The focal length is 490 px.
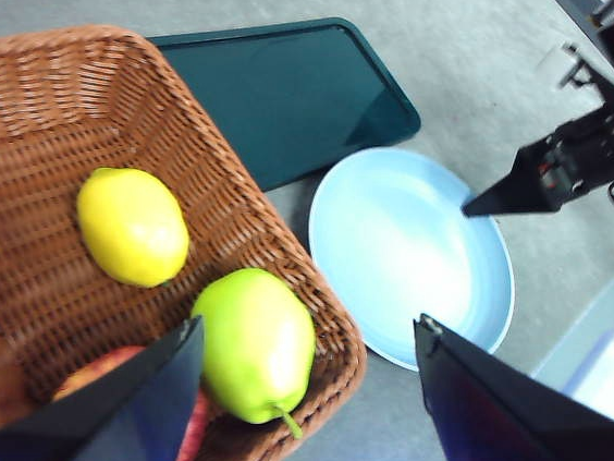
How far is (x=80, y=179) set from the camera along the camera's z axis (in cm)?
34.1

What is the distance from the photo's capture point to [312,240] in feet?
1.279

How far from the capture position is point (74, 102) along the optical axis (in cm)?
35.4

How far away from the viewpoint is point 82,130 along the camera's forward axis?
0.357 metres

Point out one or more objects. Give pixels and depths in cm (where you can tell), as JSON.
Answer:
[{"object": "lemon", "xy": [133, 227], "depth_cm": 28.2}, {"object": "basket", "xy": [29, 89], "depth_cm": 32.6}, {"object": "black tray", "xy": [281, 89], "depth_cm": 47.0}, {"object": "red apple", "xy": [107, 368]}, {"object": "plate", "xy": [390, 242], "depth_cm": 44.4}, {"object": "green fruit", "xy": [256, 342], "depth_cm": 25.8}]

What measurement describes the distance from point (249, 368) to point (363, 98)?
1.138ft

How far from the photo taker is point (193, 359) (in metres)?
0.106

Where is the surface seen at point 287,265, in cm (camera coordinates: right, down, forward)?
(-1.3, 2.3, 32.5)

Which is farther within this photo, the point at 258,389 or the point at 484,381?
the point at 258,389

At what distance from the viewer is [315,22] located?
1.761ft

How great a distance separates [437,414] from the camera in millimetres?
108

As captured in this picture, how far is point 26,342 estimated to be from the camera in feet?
0.923

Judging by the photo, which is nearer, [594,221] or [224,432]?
[224,432]

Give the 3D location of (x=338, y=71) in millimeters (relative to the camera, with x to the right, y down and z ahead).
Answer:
(33, -167, 520)

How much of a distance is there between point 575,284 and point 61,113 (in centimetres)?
51.4

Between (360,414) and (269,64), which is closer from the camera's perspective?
(360,414)

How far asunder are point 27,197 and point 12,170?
0.073 feet

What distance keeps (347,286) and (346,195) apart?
88mm
